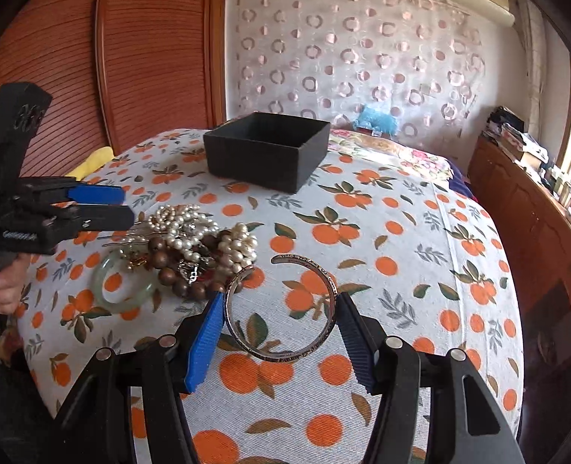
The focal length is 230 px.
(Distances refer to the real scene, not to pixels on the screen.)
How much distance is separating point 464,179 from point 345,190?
2.033m

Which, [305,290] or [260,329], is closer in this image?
[260,329]

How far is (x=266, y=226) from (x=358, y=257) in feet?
0.293

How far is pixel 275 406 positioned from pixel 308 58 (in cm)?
221.5

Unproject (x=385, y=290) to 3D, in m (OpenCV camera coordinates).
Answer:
(0.079, 0.046, 0.166)

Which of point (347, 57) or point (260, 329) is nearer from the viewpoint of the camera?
point (260, 329)

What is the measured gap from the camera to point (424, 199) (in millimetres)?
270

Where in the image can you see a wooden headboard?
(57,81)

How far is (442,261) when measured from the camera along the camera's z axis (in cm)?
18.9

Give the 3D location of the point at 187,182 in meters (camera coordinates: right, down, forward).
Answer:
(-0.127, -0.065, 0.276)

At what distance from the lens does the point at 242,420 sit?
9.6 cm

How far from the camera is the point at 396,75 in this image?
1438mm

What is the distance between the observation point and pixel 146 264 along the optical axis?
0.174 meters

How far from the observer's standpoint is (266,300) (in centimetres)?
15.9

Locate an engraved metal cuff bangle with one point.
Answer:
(319, 343)

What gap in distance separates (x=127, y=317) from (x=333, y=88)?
213.6 cm

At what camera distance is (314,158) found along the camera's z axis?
275 millimetres

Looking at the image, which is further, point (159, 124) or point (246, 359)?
point (159, 124)

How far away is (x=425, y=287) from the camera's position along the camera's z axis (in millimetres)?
167
